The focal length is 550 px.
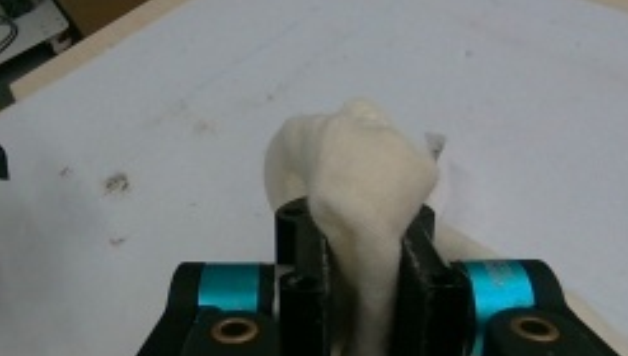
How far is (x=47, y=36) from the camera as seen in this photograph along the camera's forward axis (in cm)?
180.6

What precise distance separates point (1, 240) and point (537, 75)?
37.5 cm

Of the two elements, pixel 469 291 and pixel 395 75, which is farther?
pixel 395 75

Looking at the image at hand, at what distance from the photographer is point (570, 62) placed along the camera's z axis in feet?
1.208

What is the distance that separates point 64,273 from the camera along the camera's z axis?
33.5cm

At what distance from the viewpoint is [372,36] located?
1.439ft

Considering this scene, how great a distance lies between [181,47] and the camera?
1.611 ft

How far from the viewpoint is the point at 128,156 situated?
40.2 centimetres

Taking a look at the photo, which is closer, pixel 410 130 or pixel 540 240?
pixel 540 240

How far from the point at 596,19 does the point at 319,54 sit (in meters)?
0.194

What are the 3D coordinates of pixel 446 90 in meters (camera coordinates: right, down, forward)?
(0.087, -0.058, 0.376)

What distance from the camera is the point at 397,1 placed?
46.4 cm

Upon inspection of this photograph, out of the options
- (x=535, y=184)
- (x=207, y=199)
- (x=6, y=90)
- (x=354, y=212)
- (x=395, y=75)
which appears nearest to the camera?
(x=354, y=212)

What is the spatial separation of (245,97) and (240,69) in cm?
3.8

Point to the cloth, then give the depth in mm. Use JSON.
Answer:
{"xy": [364, 207], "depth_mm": 95}

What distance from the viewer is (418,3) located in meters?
0.456

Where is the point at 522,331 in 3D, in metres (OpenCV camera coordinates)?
(0.026, 0.019, 0.069)

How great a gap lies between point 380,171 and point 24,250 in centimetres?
33.2
